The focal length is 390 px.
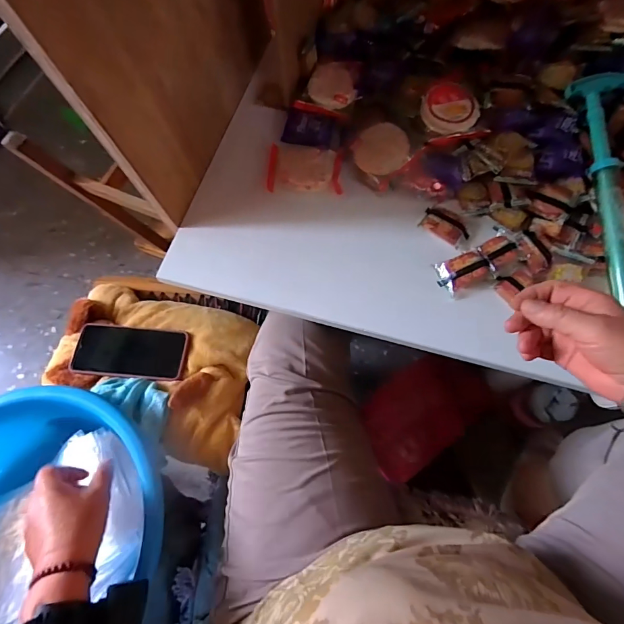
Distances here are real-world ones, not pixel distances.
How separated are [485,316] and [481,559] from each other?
28.6 centimetres

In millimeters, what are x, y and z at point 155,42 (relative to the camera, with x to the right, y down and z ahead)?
(-186, -319, 455)

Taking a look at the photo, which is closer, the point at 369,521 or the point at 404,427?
the point at 369,521

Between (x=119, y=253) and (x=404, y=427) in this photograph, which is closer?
(x=404, y=427)

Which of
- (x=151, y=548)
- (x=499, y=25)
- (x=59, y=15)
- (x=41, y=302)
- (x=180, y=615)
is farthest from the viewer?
(x=41, y=302)

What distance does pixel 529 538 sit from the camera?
45.0cm

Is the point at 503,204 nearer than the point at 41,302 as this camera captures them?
Yes

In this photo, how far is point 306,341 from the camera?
0.499 metres

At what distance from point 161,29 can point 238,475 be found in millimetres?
539

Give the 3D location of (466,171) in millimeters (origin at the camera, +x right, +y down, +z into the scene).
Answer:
(220, -199, 548)

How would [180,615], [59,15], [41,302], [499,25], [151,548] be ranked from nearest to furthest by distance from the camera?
1. [59,15]
2. [151,548]
3. [180,615]
4. [499,25]
5. [41,302]

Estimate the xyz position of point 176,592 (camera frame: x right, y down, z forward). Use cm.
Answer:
(-17.1, 35.5, 48.8)

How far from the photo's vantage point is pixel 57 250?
108.7 cm

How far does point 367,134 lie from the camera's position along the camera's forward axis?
57.6cm

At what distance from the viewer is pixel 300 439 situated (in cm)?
44.6

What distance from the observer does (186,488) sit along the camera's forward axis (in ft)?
2.691

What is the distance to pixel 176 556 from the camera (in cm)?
52.5

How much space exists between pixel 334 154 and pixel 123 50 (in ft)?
0.999

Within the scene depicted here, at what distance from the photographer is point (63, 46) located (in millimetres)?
352

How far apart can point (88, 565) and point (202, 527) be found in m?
0.207

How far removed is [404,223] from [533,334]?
236mm

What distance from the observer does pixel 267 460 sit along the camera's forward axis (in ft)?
1.451
